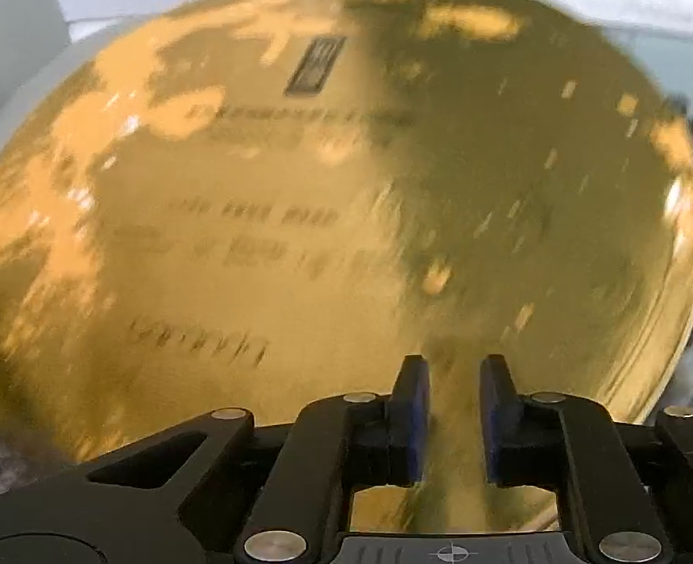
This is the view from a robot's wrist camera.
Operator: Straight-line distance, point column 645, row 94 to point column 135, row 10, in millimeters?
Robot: That's roughly 645 mm.
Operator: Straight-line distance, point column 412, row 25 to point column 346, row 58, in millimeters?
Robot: That's roughly 39 mm.
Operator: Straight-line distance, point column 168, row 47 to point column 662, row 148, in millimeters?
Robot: That's roughly 258 mm.
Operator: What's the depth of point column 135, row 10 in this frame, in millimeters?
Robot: I'd say 667 mm.
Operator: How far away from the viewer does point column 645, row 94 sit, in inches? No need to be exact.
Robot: Approximately 9 in.
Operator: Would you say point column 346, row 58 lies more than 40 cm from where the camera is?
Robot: No.
